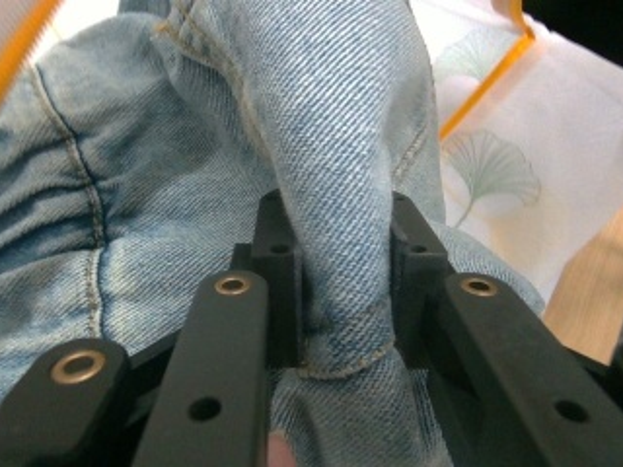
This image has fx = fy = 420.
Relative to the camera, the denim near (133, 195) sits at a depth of 14.7 centimeters.
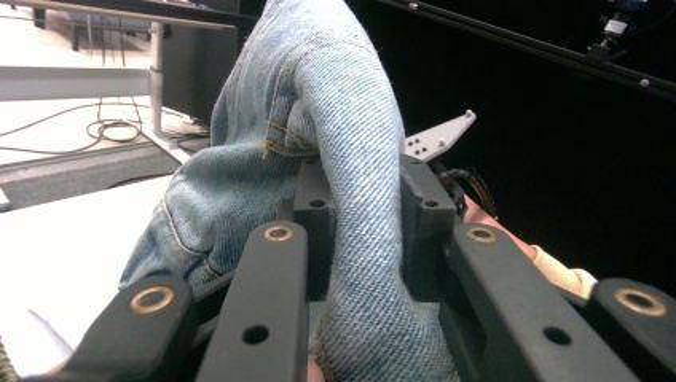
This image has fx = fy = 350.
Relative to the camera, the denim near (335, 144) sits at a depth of 8.9 centimeters.
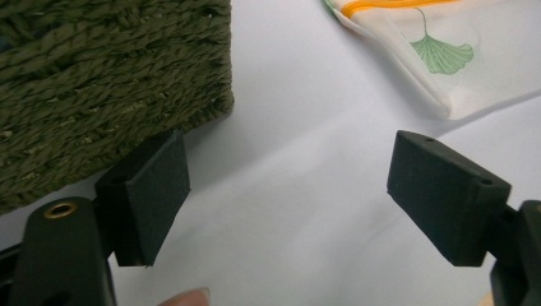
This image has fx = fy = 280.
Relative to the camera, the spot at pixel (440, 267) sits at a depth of 12.2 centimeters.
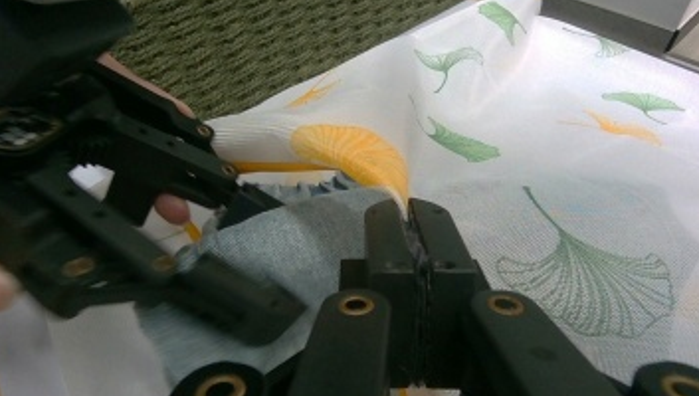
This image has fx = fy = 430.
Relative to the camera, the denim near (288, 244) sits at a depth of 15.2 centimeters.
